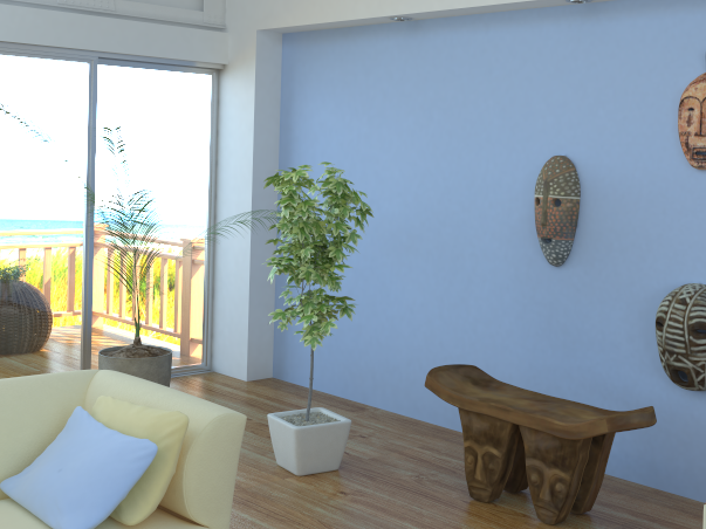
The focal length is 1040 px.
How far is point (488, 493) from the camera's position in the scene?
14.4ft

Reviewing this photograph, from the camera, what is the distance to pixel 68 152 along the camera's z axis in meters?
6.11

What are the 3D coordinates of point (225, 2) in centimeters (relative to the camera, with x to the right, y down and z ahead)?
(-82, -169, 666)

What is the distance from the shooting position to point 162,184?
6.59 m

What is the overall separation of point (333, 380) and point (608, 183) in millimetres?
2313

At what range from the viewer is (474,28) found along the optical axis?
5.32 m

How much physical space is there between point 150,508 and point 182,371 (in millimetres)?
3756

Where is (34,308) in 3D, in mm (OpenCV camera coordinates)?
(-1807, 243, 6088)

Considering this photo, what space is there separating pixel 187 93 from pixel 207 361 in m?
1.75

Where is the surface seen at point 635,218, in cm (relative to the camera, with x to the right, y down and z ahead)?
(128, -21, 464)

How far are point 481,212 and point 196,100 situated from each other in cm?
228

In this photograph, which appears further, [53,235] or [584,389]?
[53,235]

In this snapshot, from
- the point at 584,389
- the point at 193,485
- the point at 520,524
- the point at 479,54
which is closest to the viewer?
the point at 193,485

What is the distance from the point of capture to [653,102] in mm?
4527

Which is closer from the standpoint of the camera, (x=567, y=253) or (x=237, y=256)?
(x=567, y=253)

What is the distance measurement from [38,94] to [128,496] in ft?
11.3

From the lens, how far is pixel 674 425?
4.55 metres

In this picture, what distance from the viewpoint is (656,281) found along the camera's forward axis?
4.57 meters

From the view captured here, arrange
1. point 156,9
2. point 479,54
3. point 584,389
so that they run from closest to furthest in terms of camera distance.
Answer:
point 584,389
point 479,54
point 156,9

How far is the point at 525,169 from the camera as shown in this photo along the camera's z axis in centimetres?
511

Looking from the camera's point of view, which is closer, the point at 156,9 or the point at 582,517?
the point at 582,517

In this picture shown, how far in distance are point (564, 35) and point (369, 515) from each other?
7.84 feet

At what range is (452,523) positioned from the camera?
417 centimetres
